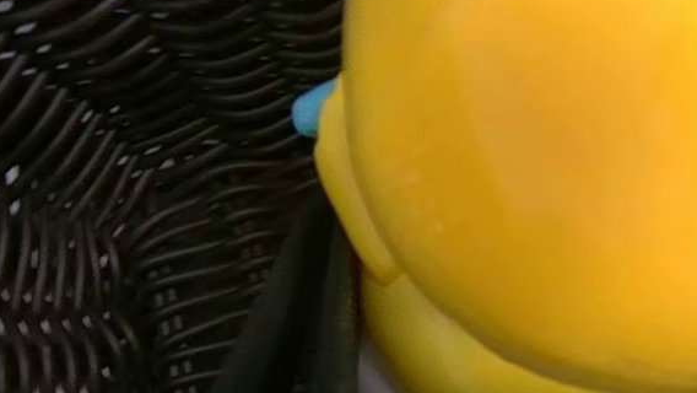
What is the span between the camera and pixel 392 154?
7.5 centimetres

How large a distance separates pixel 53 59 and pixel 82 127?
1.9cm

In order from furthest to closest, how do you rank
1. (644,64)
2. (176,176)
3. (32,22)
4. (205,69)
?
1. (176,176)
2. (205,69)
3. (32,22)
4. (644,64)

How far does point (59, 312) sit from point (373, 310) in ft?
0.240

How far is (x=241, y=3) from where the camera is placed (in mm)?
142

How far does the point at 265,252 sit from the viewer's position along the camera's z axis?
0.185 m

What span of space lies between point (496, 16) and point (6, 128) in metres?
0.112

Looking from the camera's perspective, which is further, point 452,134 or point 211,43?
point 211,43

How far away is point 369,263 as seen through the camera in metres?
0.111

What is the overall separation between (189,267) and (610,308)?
13.2 centimetres

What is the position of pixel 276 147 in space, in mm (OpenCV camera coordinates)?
(-16, -11, 185)

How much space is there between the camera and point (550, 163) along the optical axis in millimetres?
62

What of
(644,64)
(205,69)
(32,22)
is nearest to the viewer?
(644,64)

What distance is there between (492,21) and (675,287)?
26mm

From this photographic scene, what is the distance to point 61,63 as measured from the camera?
0.147 m

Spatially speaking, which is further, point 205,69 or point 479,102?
point 205,69

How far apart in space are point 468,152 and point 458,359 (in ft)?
0.149

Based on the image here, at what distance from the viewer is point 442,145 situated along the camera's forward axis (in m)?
0.069

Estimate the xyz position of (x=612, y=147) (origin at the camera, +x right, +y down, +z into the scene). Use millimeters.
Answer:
(21, -4, 60)

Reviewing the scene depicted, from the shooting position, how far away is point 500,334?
0.075m

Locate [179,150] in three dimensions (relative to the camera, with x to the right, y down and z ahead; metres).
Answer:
(-0.036, -0.010, 0.180)

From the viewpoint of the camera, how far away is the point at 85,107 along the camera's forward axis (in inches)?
6.26

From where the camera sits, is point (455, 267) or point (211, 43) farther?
point (211, 43)
